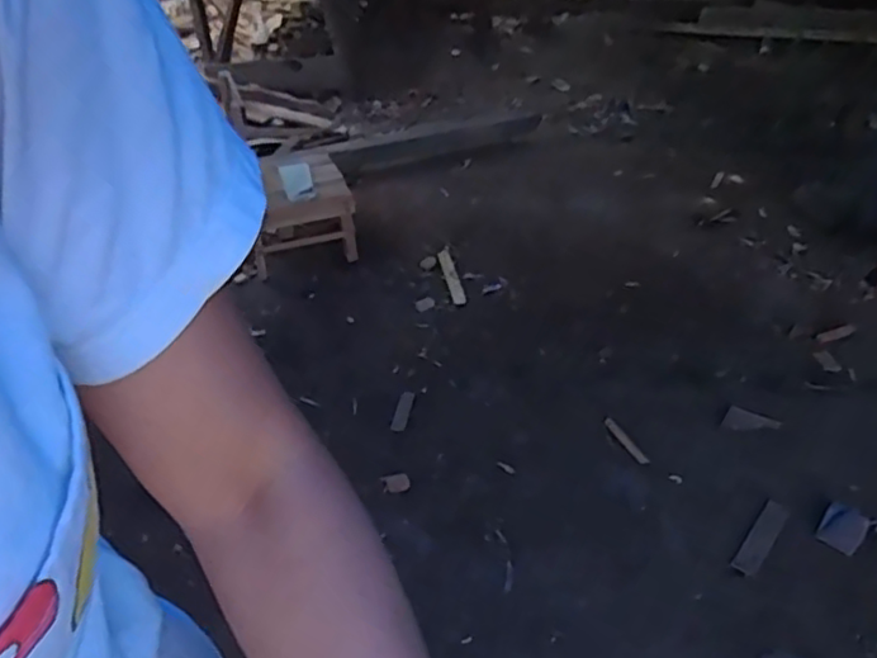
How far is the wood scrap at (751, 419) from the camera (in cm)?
175.5
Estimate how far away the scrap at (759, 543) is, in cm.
150.7
